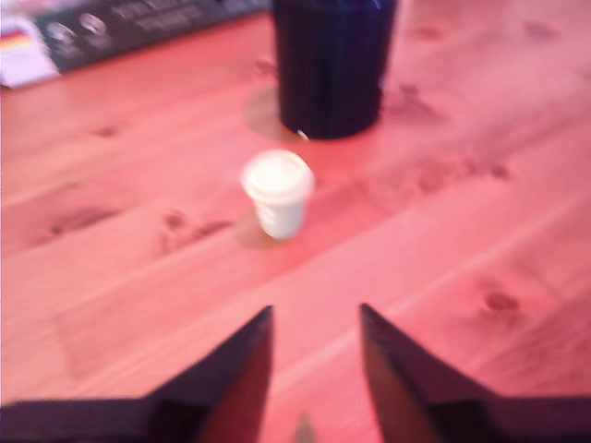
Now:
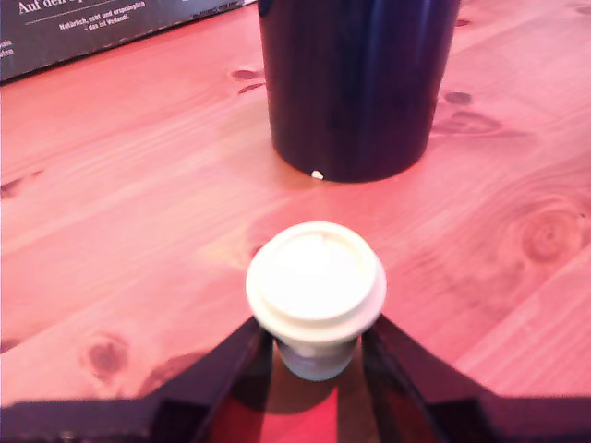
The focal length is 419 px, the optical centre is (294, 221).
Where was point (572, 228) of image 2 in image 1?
[452, 172]
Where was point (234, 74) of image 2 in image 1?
[256, 63]
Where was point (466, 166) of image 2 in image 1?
[399, 134]
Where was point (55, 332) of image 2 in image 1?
[146, 207]
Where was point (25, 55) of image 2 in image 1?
[114, 44]
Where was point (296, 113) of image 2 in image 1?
[290, 94]
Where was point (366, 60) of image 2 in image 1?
[328, 64]
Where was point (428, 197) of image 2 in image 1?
[369, 151]
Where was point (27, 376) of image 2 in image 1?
[132, 225]
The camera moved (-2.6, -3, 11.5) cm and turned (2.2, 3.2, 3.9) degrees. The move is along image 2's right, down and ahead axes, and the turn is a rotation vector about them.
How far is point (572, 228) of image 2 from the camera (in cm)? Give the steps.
In image 1: (452, 172)
Lens distortion: small
Corrected for the turn = (452, 172) rotated by (-2.2, -3.2, -3.9) degrees = (422, 179)
Parallax in x = 422 - 572 = -150 px
Pixels from centre = 422 - 294 = 128 px
Depth = (focal length * move right - pixels from centre * move ahead) / parallax = (419 * (-2.6) - 128 * 11.5) / (-150) = (-1089.4 - 1472) / (-150) = -2561.4 / (-150) = 17.1 cm
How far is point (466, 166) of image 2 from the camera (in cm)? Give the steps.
In image 1: (399, 134)
Lens distortion: small
Corrected for the turn = (399, 134) rotated by (-2.2, -3.2, -3.9) degrees = (368, 146)
Parallax in x = 368 - 466 = -98 px
Pixels from centre = 368 - 294 = 74 px
Depth = (focal length * move right - pixels from centre * move ahead) / parallax = (419 * (-2.6) - 74 * 11.5) / (-98) = (-1089.4 - 851) / (-98) = -1940.4 / (-98) = 19.8 cm
